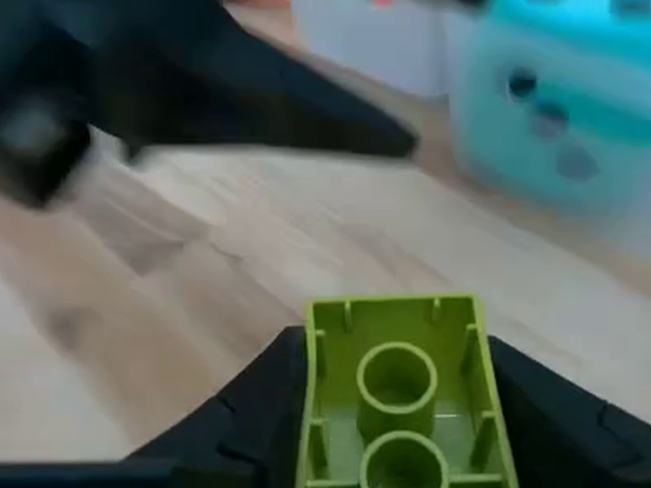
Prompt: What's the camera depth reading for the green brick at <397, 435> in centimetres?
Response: Roughly 7.7cm

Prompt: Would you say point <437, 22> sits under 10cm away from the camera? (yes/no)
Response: No

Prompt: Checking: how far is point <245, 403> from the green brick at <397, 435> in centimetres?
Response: Roughly 2.2cm

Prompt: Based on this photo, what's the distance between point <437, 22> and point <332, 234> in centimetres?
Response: Roughly 11.4cm

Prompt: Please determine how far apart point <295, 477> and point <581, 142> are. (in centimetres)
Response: Roughly 18.0cm

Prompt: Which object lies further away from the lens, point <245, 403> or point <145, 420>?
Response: Point <145, 420>

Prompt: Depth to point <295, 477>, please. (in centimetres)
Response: Roughly 7.9cm

